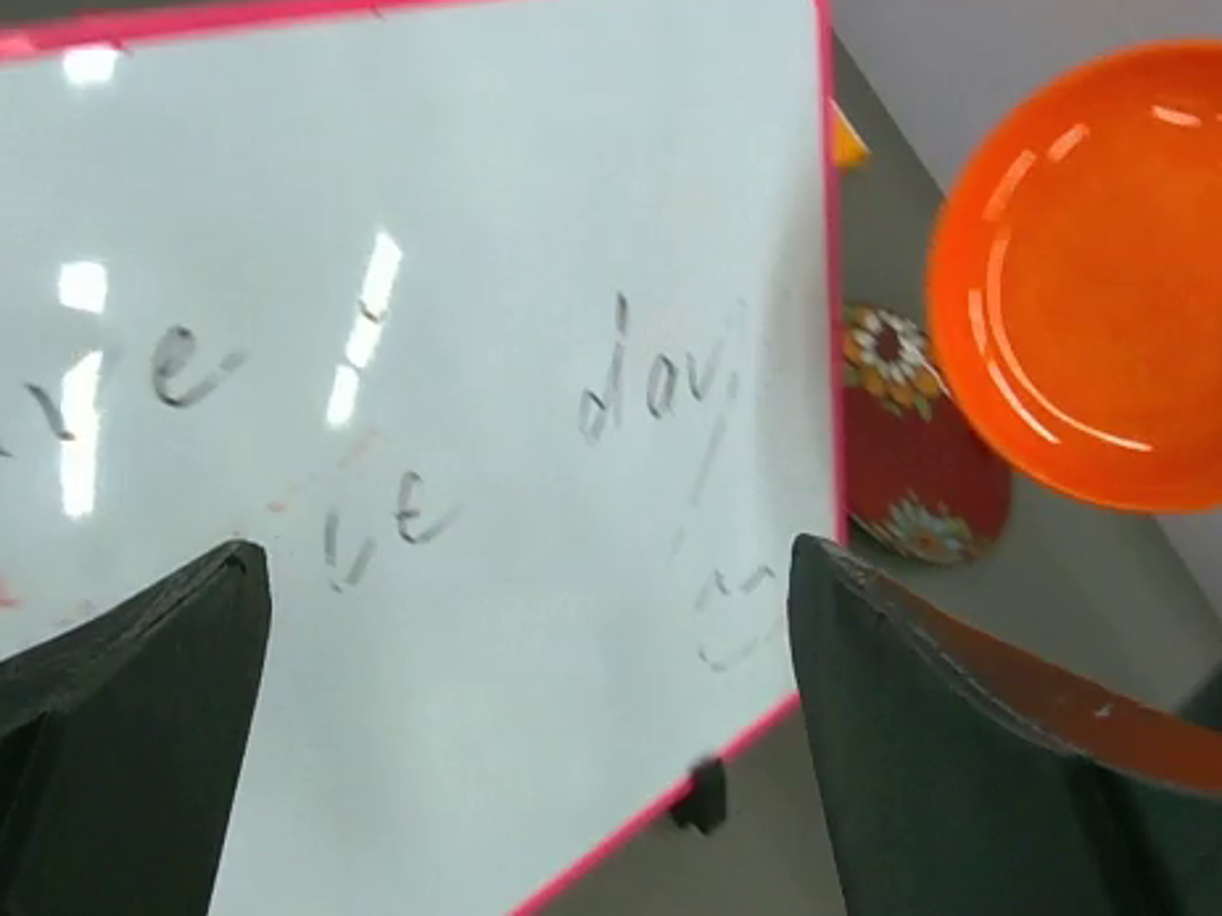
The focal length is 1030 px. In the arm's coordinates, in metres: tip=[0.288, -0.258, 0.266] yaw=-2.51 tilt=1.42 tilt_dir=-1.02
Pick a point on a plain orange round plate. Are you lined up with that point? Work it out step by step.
Plain orange round plate: at (1165, 186)
Where the gripper would land, going straight down: (191, 826)
Offset right in the picture ≈ 0.241 m
Offset up in the picture ≈ 0.183 m
Picture right, in the arm's axes = (cos(yaw), sin(yaw)) = (cos(-2.51), sin(-2.51)) = (-0.807, -0.590)
Picture up, in the arm's axes = (-sin(yaw), cos(yaw)) = (0.590, -0.807)
Move = offset right · picture right + offset up · picture up = 0.241 · (-0.807, -0.590) + 0.183 · (0.590, -0.807) = (-0.087, -0.290) m
New position = tip + move = (0.288, -0.258) + (-0.087, -0.290) = (0.201, -0.548) m
Distance to move = √((-0.087)² + (-0.290)²) = 0.303 m
Lined up (within 0.02 m)? 0.303 ≥ 0.02, so no
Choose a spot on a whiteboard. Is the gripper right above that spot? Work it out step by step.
Whiteboard: at (418, 291)
Where the gripper would land, going straight down: (191, 826)
Offset right in the picture ≈ 0.011 m
Offset up in the picture ≈ 0.113 m
Picture right, in the arm's axes = (cos(yaw), sin(yaw)) = (cos(-2.51), sin(-2.51)) = (-0.807, -0.590)
Picture up, in the arm's axes = (-sin(yaw), cos(yaw)) = (0.590, -0.807)
Move = offset right · picture right + offset up · picture up = 0.011 · (-0.807, -0.590) + 0.113 · (0.590, -0.807) = (0.058, -0.098) m
New position = tip + move = (0.288, -0.258) + (0.058, -0.098) = (0.346, -0.356) m
Distance to move = √(0.058² + (-0.098)²) = 0.114 m
Lined up (within 0.02 m)? 0.114 ≥ 0.02, so no
